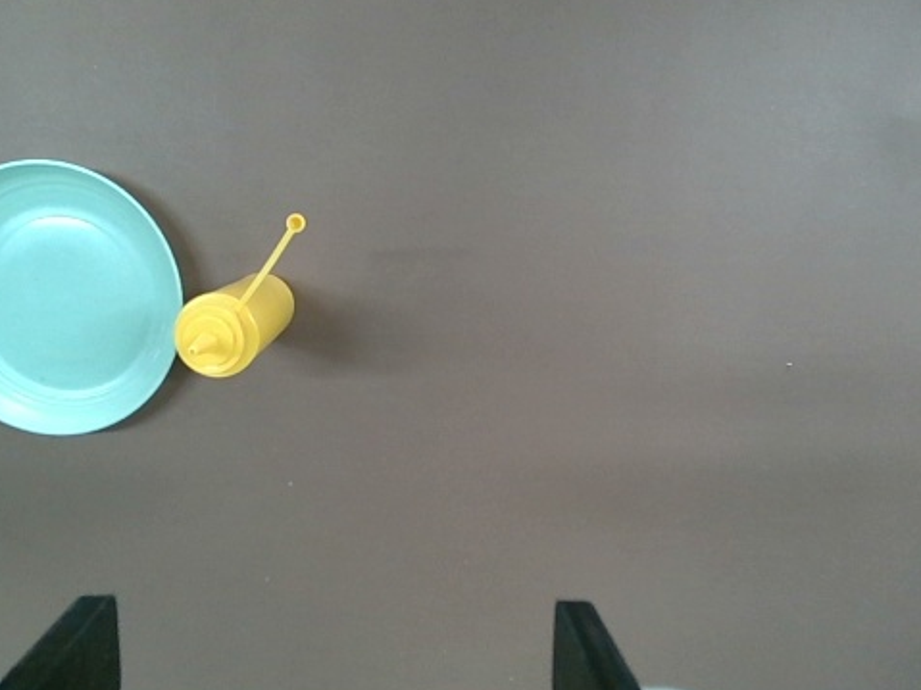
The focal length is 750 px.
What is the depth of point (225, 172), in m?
0.535
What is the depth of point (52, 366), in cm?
55.9
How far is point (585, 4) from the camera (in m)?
0.504
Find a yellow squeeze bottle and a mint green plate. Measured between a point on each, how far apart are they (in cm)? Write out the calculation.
Yellow squeeze bottle: at (222, 331), depth ≈ 40.1 cm
Mint green plate: at (47, 285), depth ≈ 55.1 cm
Gap across the image ≈ 16.9 cm
Depth gap = 55.1 − 40.1 = 15.0 cm
Total distance = √(gap across the image² + depth gap²) = √(16.9² + 15.0²) = 22.6 cm
